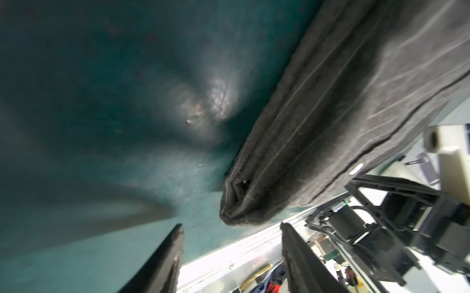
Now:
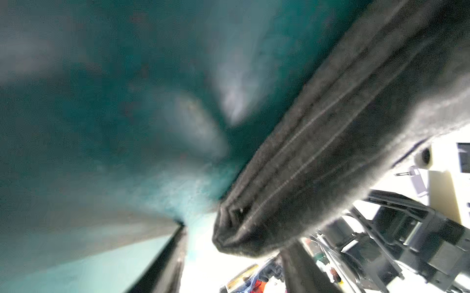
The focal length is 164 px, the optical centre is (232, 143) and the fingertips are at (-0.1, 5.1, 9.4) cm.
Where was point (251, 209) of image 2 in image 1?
[253, 178]
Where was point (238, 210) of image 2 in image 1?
[242, 183]
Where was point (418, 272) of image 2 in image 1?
[426, 253]
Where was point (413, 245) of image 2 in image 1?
[423, 231]
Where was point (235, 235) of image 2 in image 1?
[240, 206]
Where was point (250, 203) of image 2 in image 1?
[252, 173]
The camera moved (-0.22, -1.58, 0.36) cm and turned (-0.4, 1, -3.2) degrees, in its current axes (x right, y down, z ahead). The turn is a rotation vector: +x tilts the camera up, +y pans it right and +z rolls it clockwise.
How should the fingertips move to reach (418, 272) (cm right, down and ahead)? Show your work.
Match in image 1: (426, 253)
Lens distortion: small, but non-square pixels can throw off triangulation
Estimated depth ≈ 18.2 cm
Right of the camera ≈ 20.7 cm
Down from the camera ≈ 13.4 cm
Offset = (right, down, depth) − fingertips = (20.7, 13.4, 18.2) − (-0.1, 5.1, 9.4) = (20.8, 8.3, 8.8) cm
Would closing now pinch that exact spot? no
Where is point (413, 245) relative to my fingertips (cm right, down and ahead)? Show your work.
Match in image 1: (423, 231)
Lens distortion: small
With the camera's turn undone = (423, 231) rotated by (0.4, -1, 3.2) degrees = (411, 238)
Shift in y = 238 − 245 = -7 px, too small to triangulate
Estimated depth ≈ 18.5 cm
Right of the camera ≈ 20.4 cm
Down from the camera ≈ 10.9 cm
Offset = (right, down, depth) − fingertips = (20.4, 10.9, 18.5) − (-0.1, 5.1, 9.4) = (20.5, 5.8, 9.1) cm
Would closing now pinch that exact spot? no
